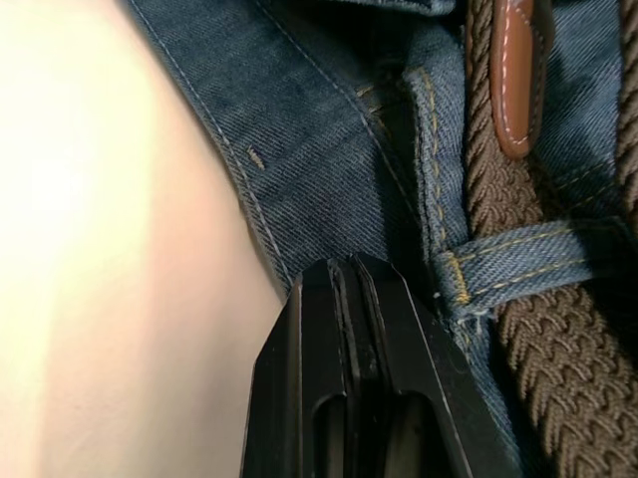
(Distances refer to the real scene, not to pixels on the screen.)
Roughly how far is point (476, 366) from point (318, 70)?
0.092 m

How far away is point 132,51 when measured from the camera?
0.142 metres

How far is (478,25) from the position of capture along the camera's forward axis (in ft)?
0.286

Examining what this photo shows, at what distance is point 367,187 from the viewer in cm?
10.4

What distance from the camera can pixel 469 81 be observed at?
0.291 ft

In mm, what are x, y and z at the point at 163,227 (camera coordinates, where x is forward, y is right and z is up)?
(121, -48, 3)

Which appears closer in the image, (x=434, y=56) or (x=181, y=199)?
(x=434, y=56)

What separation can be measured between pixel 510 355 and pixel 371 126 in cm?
6.6

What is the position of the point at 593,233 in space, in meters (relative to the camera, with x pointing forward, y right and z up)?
(0.082, 0.058, 0.000)

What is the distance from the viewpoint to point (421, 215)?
3.49 inches

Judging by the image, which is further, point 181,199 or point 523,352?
point 181,199

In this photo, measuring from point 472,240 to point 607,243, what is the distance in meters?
0.028

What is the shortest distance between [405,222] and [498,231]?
0.023 m

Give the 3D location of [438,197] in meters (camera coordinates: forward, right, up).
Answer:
(0.085, 0.026, 0.008)

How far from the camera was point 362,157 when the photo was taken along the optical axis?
0.106m

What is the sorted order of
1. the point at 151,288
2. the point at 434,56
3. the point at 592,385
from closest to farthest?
the point at 592,385 < the point at 434,56 < the point at 151,288

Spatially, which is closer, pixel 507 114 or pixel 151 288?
pixel 507 114

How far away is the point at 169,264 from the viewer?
0.117 m

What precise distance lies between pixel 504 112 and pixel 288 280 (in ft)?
0.211

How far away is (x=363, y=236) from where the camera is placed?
0.100 metres

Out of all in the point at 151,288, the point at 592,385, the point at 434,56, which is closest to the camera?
the point at 592,385

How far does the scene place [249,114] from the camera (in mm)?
117

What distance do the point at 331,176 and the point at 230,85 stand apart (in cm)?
4.9
